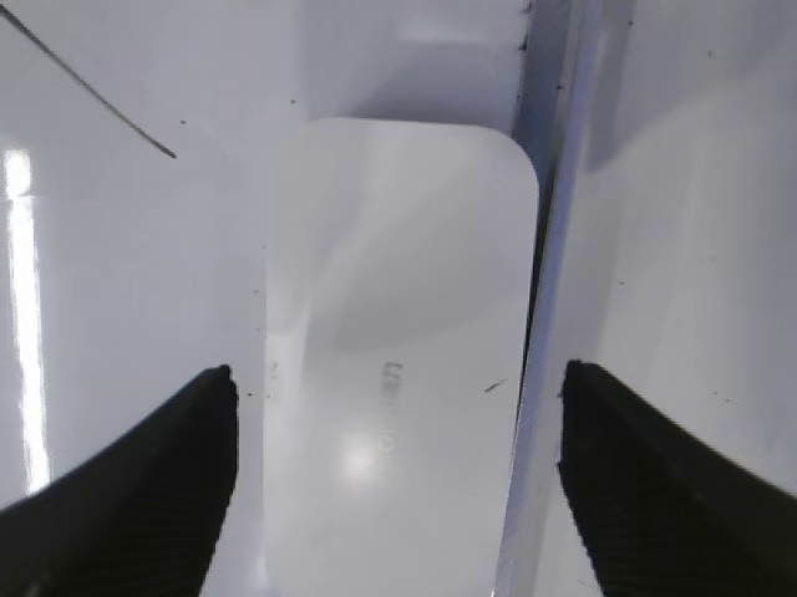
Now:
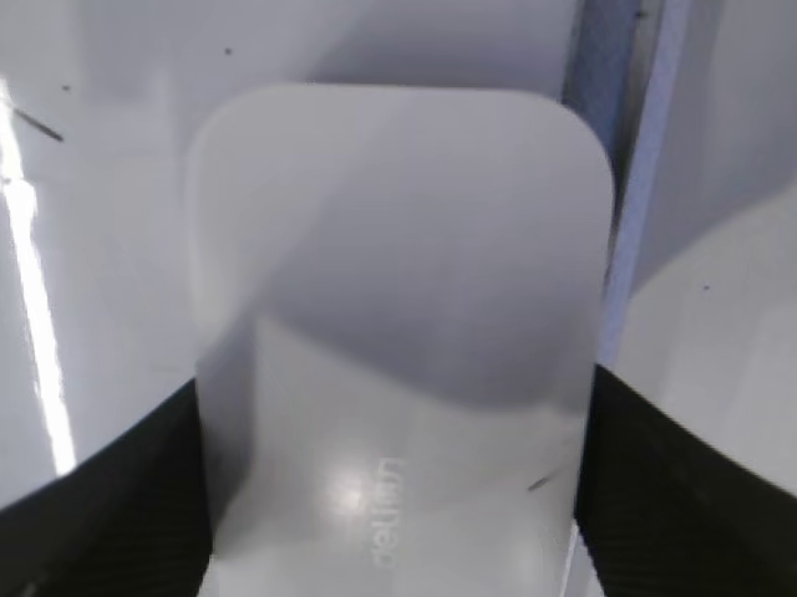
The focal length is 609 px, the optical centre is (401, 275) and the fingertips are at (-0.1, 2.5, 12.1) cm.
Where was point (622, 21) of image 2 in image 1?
[548, 90]
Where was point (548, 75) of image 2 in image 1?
[502, 121]
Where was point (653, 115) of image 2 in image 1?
[570, 152]
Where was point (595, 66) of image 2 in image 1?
[532, 119]
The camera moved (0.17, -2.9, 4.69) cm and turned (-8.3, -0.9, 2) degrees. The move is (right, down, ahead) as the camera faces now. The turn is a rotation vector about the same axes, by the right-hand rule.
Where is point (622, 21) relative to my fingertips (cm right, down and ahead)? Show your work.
Match in image 1: (548, 90)
Lens distortion: small
With the camera's turn undone = (548, 90) rotated by (8.3, 0.9, -2) degrees = (558, -18)
Parallax in x = 558 − 622 = -64 px
Pixels from centre = 558 − 401 = 157 px
Depth = (focal length × move right − pixels from centre × move ahead) / parallax = (609 × 0.17 − 157 × 4.69) / (-64) = (103.53 − 736.33) / (-64) = -632.8 / (-64) = 9.9 cm
Right of the camera = (x − centre x) × depth / focal length = (622 − 401) × 9.9 / 609 = 3.6 cm
Down from the camera = (y − centre y) × depth / focal length = (21 − 275) × 9.9 / 609 = -4.1 cm
From the fingertips = (right, down, depth) − fingertips = (3.6, -4.1, 9.9) − (-0.1, 2.5, 12.1) = (3.7, -6.6, -2.2) cm
If I closed now, would that point be between the fingertips? no
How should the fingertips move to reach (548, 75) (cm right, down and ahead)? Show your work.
Match in image 1: (502, 121)
Lens distortion: small
With the camera's turn undone = (502, 121) rotated by (8.3, 0.9, -2) degrees = (510, 18)
Parallax in y = 18 − 75 = -57 px
Pixels from centre = 18 − 275 = -257 px
Depth = (focal length × move down − pixels from centre × move ahead) / parallax = (609 × (-2.9) − (-257) × 4.69) / (-57) = (-1766.1 − (-1205.33)) / (-57) = -560.77 / (-57) = 9.8 cm
Right of the camera = (x − centre x) × depth / focal length = (548 − 401) × 9.8 / 609 = 2.4 cm
Down from the camera = (y − centre y) × depth / focal length = (75 − 275) × 9.8 / 609 = -3.2 cm
From the fingertips = (right, down, depth) − fingertips = (2.4, -3.2, 9.8) − (-0.1, 2.5, 12.1) = (2.5, -5.7, -2.3) cm
If I closed now, would that point be between the fingertips? no
